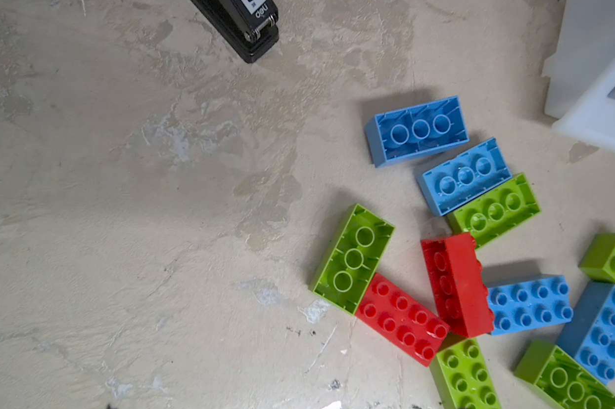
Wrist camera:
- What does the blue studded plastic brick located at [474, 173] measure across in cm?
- roughly 3.3 cm
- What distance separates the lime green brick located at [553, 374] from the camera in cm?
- Roughly 24.3 cm from the viewpoint.
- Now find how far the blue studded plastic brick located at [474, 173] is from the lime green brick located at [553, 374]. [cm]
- Straight line: 15.0 cm.
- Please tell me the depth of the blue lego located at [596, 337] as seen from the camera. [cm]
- I'd say 23.9 cm.
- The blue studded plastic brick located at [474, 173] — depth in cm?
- About 24.8 cm from the camera.
